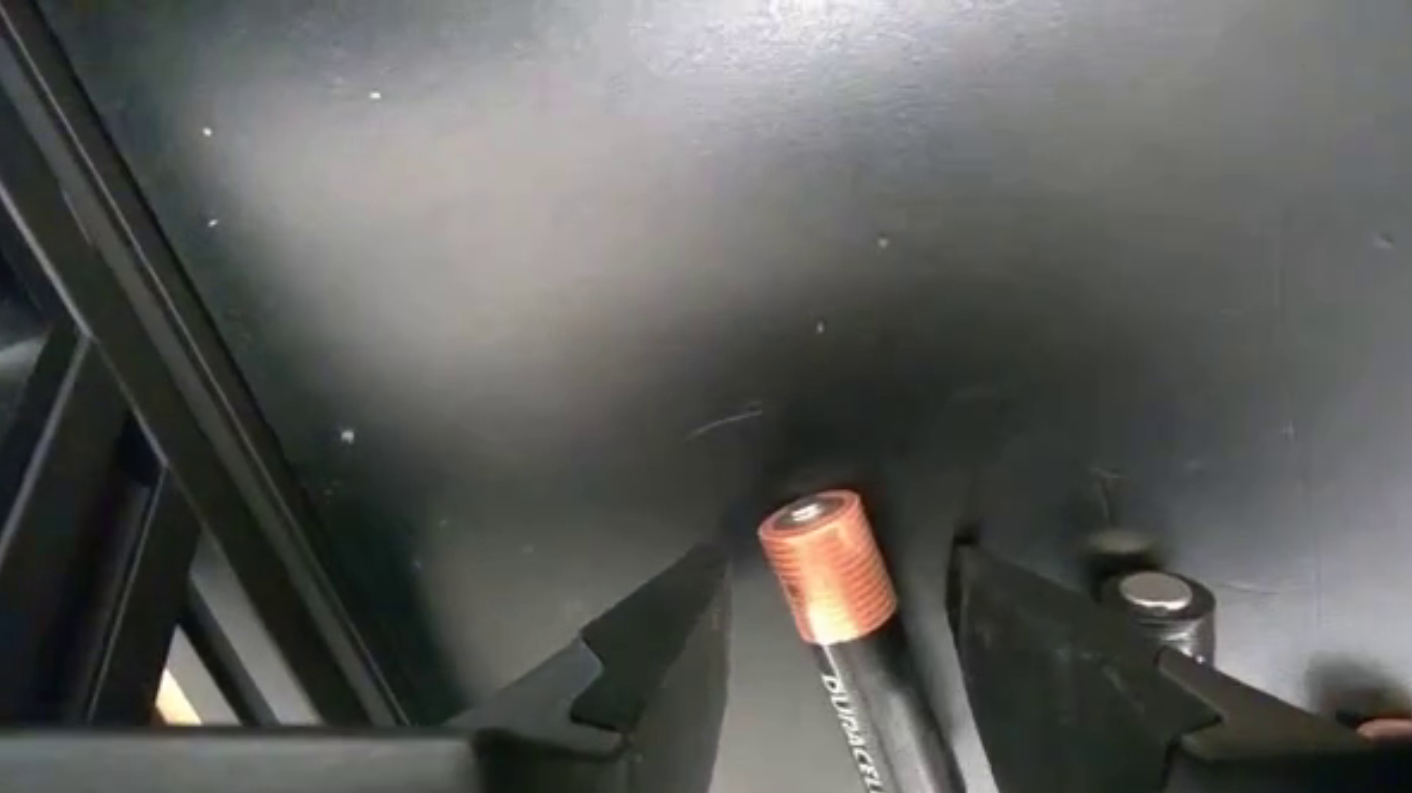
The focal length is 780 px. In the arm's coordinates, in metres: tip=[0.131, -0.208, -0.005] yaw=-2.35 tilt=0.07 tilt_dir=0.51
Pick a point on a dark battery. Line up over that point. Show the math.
Dark battery: pixel (818, 538)
Spot straight below the gripper: (841, 572)
Offset right in the picture ≈ -0.003 m
Offset up in the picture ≈ 0.009 m
Picture right, in the arm's axes = (cos(yaw), sin(yaw)) = (cos(-2.35), sin(-2.35)) = (-0.703, -0.711)
Picture up, in the arm's axes = (-sin(yaw), cos(yaw)) = (0.711, -0.703)
Move = offset right · picture right + offset up · picture up = -0.003 · (-0.703, -0.711) + 0.009 · (0.711, -0.703) = (0.009, -0.004) m
Goal = tip + move = (0.131, -0.208) + (0.009, -0.004) = (0.140, -0.212) m
Length of the move = √(0.009² + (-0.004)²) = 0.010 m
Already lined up (within 0.02 m)? 0.010 < 0.02, so yes
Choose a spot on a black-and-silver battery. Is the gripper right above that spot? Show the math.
Black-and-silver battery: pixel (1169, 600)
Spot straight below the gripper: (841, 572)
Offset right in the picture ≈ 0.041 m
Offset up in the picture ≈ 0.003 m
Picture right, in the arm's axes = (cos(yaw), sin(yaw)) = (cos(-2.35), sin(-2.35)) = (-0.703, -0.711)
Picture up, in the arm's axes = (-sin(yaw), cos(yaw)) = (0.711, -0.703)
Move = offset right · picture right + offset up · picture up = 0.041 · (-0.703, -0.711) + 0.003 · (0.711, -0.703) = (-0.027, -0.031) m
Goal = tip + move = (0.131, -0.208) + (-0.027, -0.031) = (0.104, -0.239) m
Length of the move = √((-0.027)² + (-0.031)²) = 0.041 m
Lined up (within 0.02 m)? 0.041 ≥ 0.02, so no
